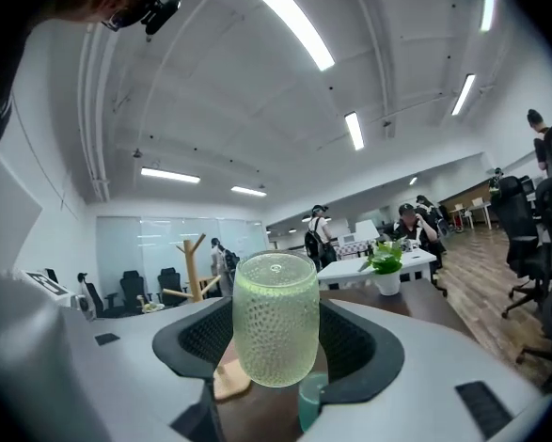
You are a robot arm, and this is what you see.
nearer item, the point at (323,271) vs the point at (176,299): the point at (323,271)
3D dist the point at (323,271) to the point at (276,149): 11.4 feet
camera-to-point at (276,149) distance: 12.1 feet
closest to lens, the point at (257,110) or the point at (188,165): the point at (257,110)
the point at (185,121) distance from lens: 7.3 feet
measured depth of the point at (395,157): 10.5 feet
point-to-point distance the point at (395,157)–the point at (185,121): 17.3 feet
